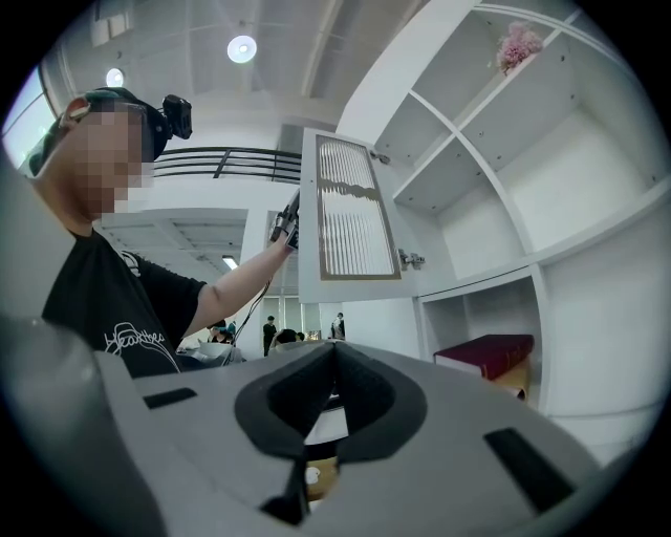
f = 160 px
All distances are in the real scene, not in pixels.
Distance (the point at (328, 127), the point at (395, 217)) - 3813 millimetres
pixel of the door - (351, 215)
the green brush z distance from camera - No green brush in this image
